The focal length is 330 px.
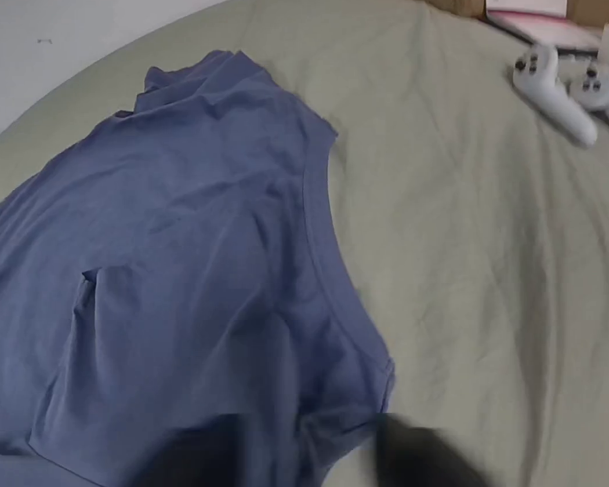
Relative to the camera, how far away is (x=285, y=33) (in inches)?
18.88

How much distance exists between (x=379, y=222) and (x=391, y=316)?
0.228 ft

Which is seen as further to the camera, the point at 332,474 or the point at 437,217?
the point at 437,217

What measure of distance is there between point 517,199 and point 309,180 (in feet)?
0.53

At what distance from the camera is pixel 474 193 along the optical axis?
22.5 centimetres

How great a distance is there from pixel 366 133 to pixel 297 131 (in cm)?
6.1

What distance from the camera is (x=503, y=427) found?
135 millimetres

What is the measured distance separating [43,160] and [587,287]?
722 mm

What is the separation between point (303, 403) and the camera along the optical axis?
177 millimetres

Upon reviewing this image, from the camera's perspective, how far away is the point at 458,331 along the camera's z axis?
17.1 centimetres

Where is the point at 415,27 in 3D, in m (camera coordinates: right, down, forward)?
(0.167, -0.334, 0.420)

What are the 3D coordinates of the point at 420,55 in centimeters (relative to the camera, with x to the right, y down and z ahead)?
(14.2, -23.8, 35.7)

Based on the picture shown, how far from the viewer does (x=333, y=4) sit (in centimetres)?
55.4

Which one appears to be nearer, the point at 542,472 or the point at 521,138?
the point at 542,472

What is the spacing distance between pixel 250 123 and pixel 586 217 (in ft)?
0.98

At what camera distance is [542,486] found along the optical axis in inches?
4.33

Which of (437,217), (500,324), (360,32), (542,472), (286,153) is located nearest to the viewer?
(542,472)

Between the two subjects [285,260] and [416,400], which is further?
[285,260]

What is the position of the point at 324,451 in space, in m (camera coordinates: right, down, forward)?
(0.011, 0.114, 0.156)

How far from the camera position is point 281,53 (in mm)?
425

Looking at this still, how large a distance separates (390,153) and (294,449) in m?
0.23

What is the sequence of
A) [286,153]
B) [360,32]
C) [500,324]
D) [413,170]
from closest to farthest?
[500,324] → [413,170] → [286,153] → [360,32]

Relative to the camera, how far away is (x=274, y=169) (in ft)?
0.87
